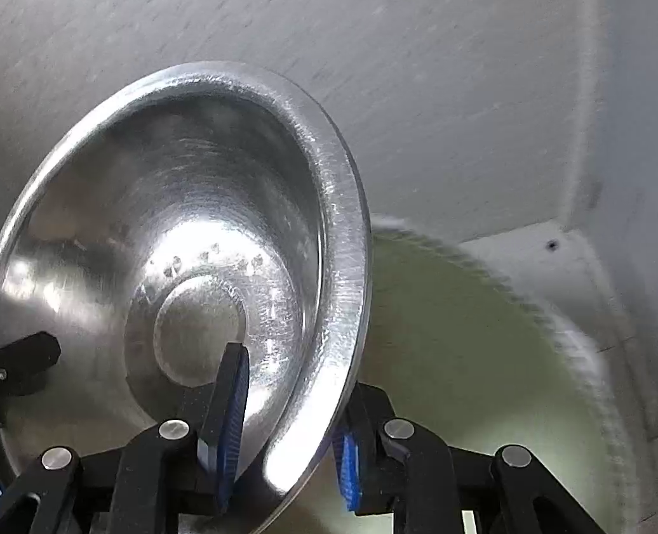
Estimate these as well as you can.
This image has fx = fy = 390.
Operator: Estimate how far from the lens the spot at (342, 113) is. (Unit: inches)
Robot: 38.1 inches, roughly.
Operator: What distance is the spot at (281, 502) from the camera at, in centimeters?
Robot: Roughly 8.4 centimeters.
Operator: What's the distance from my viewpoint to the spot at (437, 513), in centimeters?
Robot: About 5.5 centimeters from the camera.
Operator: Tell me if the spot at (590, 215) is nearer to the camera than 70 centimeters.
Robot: no
